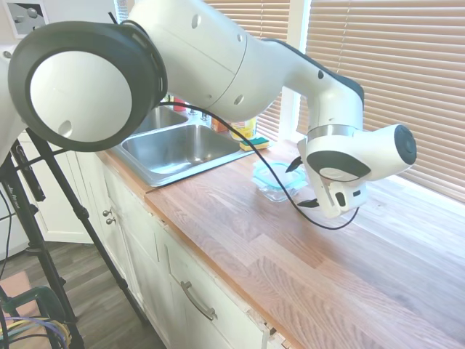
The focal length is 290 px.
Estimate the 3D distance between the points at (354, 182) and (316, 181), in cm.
11.5
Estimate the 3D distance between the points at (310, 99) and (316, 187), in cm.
23.0
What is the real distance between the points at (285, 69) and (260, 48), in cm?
5.4
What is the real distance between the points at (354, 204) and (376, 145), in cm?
16.9
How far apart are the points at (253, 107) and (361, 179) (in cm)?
31.0
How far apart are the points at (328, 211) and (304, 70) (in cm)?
33.7
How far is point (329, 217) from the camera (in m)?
0.644
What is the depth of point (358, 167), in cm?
46.5
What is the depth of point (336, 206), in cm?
60.5
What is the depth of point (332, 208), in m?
0.632
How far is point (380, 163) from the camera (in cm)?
46.7
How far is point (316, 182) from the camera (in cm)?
65.9
